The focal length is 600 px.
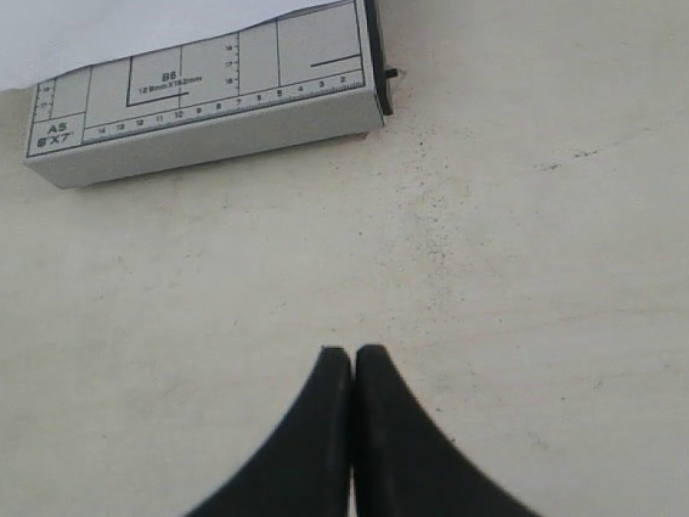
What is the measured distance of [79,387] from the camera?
28.9cm

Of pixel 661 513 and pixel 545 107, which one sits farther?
pixel 545 107

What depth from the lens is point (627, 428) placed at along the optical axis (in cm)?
22.5

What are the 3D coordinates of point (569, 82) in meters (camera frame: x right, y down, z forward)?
(0.107, -0.084, 0.281)

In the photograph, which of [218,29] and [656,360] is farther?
[218,29]

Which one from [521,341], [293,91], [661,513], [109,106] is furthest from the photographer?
[109,106]

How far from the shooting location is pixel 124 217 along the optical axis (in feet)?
1.04

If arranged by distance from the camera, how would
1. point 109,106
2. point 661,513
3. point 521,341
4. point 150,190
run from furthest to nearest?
point 150,190 > point 109,106 > point 521,341 > point 661,513

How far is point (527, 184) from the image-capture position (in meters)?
0.27

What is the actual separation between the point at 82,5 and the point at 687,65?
310 millimetres

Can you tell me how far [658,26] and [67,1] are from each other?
30.9cm

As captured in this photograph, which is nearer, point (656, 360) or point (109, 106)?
point (656, 360)

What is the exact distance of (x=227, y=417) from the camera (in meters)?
0.27

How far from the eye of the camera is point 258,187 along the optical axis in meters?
0.30

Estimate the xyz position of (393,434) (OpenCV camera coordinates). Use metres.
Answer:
(0.007, 0.024, 0.085)

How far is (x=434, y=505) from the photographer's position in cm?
6.8

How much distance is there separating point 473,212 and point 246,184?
0.12 m

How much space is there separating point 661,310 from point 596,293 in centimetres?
2.4

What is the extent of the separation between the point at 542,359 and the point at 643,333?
4.0cm

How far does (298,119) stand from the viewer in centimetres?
28.0

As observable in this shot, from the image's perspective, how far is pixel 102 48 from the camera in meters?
0.31

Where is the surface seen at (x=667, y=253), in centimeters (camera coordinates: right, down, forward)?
(13.1, -0.2, 24.3)
